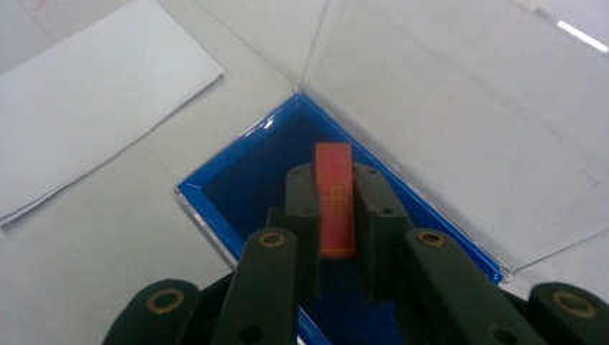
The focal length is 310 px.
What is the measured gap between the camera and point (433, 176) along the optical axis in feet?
0.556

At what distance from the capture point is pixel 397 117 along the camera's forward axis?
18.3 centimetres

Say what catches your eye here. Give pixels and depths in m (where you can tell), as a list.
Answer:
- small red block [335, 209]: 0.090 m
- blue-lined clear case [236, 187]

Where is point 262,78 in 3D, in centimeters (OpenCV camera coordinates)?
(-2.6, -5.9, 19.6)

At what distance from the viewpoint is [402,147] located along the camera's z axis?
6.93 inches

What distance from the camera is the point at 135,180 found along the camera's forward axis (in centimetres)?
17.1

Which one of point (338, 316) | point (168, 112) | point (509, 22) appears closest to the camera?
point (338, 316)

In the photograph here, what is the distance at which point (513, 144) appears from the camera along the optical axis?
176 mm

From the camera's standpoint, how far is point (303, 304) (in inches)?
5.21

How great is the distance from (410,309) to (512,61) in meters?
0.196

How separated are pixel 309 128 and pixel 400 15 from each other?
0.385 ft

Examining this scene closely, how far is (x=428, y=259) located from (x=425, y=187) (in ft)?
0.364

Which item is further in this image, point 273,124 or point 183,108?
point 183,108

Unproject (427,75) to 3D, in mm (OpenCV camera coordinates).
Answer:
(77, -60, 194)

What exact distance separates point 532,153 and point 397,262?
14.7 cm

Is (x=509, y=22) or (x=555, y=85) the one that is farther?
(x=509, y=22)

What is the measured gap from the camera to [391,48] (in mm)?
203

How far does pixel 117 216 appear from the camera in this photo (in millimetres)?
164
